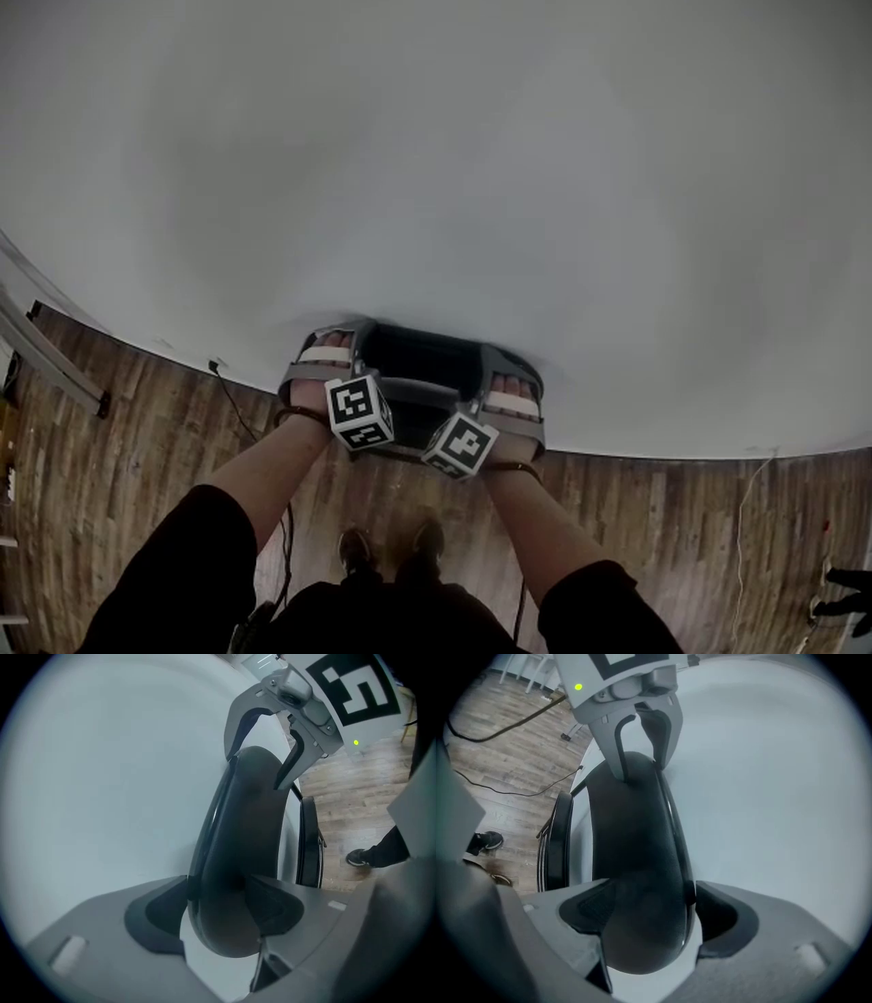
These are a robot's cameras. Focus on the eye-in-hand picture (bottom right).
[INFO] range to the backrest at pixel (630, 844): 10.5 centimetres
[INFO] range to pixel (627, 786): 11.8 centimetres
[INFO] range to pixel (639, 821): 10.5 centimetres
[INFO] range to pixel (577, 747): 107.1 centimetres
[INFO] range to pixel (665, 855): 9.0 centimetres
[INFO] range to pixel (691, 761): 14.7 centimetres
